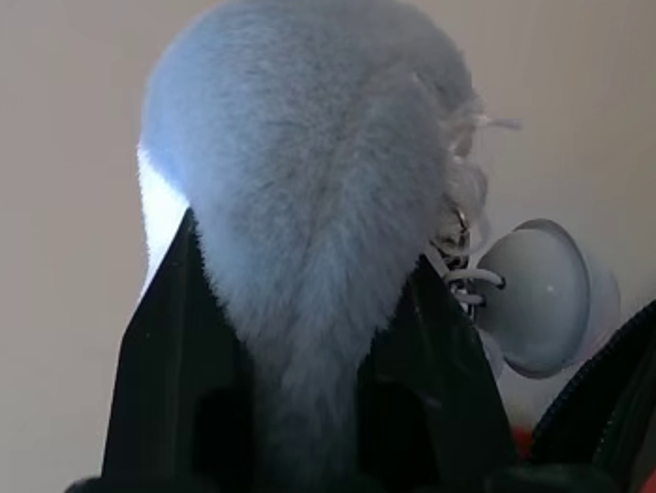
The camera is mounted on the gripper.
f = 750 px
- Please tell me the depth of the pom-pom at (x=316, y=170) as seen from the camera. [cm]
- ~9.8 cm
- What's the straight distance from the surface at (x=461, y=484) over to the pom-pom at (x=316, y=170) in cm?
- ~4.3 cm
- Estimate how far from the lens the surface at (x=393, y=273) is. [cm]
- ~9.5 cm
- quick q: the surface at (x=175, y=160) farther from cam than the surface at (x=461, y=484)? Answer yes or no.
- yes
- What's the distance from my viewpoint to the surface at (x=15, y=207) in cm?
- ~22.0 cm
- Report the depth value at the surface at (x=188, y=328). [cm]
- ~8.7 cm
- closest to cam between the surface at (x=185, y=454) and the surface at (x=532, y=172)?
- the surface at (x=185, y=454)
